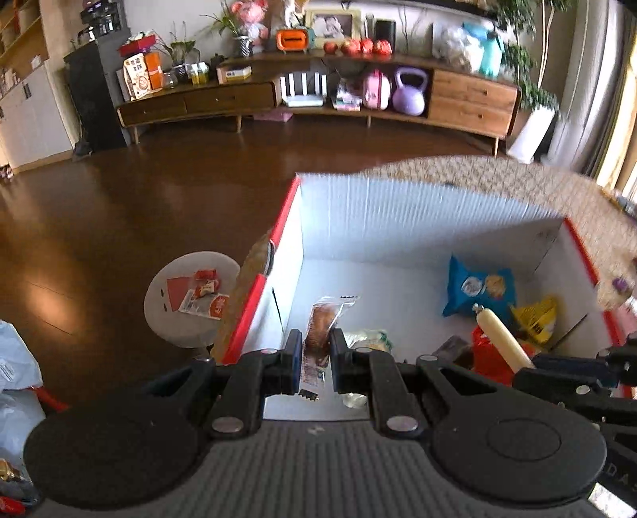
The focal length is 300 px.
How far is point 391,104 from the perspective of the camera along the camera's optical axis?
1.472m

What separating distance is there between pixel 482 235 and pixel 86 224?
1.746 meters

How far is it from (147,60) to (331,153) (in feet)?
4.891

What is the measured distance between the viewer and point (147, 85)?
1.536m

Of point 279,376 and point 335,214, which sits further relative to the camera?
point 335,214

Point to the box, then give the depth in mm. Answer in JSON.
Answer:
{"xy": [399, 214], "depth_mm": 273}

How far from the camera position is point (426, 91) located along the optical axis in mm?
1336

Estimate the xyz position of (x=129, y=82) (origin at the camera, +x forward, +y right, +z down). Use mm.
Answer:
(1412, -1232, -1217)

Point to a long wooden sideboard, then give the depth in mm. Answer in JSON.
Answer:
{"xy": [315, 110], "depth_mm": 1534}

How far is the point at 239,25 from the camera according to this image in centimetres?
131.9

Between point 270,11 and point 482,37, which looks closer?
point 482,37

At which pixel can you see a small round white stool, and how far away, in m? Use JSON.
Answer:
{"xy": [161, 317], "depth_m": 0.649}

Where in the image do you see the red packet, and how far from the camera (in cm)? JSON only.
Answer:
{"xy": [487, 354], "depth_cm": 19.5}

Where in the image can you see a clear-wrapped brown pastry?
(319, 334)

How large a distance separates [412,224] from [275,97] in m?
1.539

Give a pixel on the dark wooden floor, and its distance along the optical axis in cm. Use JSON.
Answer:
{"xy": [120, 207], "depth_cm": 132.4}

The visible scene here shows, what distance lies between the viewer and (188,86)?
1.484 m

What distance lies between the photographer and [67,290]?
3.243 feet

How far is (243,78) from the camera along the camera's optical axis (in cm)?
143.9

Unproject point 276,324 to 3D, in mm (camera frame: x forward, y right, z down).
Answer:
(239, -32, 48)

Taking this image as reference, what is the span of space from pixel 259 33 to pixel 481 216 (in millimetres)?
1823

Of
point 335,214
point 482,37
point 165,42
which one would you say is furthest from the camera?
point 165,42

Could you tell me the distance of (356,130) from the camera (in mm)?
1646
